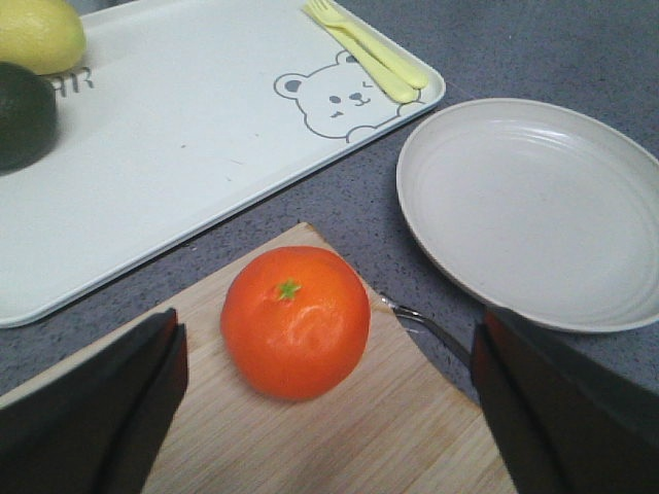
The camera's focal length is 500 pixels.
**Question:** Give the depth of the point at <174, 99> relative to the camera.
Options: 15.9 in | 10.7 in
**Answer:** 15.9 in

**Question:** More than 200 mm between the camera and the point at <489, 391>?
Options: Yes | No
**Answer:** No

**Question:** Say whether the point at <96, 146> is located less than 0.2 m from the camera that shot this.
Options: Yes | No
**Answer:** No

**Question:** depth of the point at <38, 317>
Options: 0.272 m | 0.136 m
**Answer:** 0.272 m

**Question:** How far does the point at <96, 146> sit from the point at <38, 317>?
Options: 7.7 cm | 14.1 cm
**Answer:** 14.1 cm

